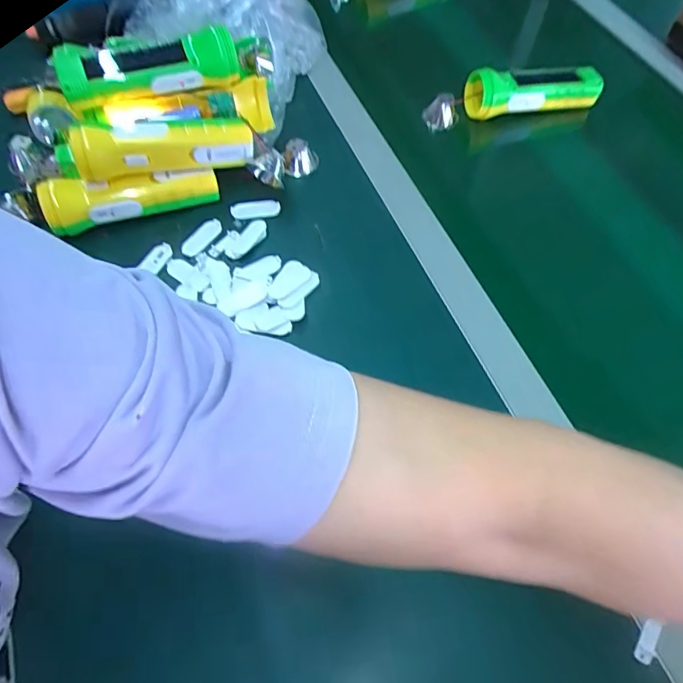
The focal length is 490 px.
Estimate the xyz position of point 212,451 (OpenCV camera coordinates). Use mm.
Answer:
(-40, 34, 153)

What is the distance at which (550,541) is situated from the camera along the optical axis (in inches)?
7.56

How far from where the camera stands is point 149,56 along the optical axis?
46.3cm

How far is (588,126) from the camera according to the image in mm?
1082

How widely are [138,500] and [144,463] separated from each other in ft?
0.060

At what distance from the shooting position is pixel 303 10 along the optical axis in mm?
650

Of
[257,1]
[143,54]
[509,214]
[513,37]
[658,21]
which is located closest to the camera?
[143,54]

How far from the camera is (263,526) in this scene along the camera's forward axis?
169 millimetres

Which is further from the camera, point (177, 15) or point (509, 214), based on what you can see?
point (509, 214)

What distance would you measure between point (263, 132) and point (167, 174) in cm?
11.1

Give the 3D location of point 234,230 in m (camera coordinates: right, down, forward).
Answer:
(-0.110, -0.114, 0.504)

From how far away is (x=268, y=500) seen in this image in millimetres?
162

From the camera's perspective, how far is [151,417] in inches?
5.77

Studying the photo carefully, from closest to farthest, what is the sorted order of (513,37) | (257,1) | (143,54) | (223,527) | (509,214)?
(223,527) < (143,54) < (257,1) < (513,37) < (509,214)

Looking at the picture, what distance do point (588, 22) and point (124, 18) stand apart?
2.608 feet

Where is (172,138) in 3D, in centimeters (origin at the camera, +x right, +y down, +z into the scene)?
(-16.0, -19.1, 46.3)

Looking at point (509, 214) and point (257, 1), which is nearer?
point (257, 1)

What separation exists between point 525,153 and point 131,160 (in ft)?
3.389

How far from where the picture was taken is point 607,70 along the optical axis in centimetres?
101.2

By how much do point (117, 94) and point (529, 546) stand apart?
1.659 ft

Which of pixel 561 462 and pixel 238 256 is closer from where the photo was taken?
pixel 561 462

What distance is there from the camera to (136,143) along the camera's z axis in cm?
45.8

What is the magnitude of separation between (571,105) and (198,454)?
2.226 ft
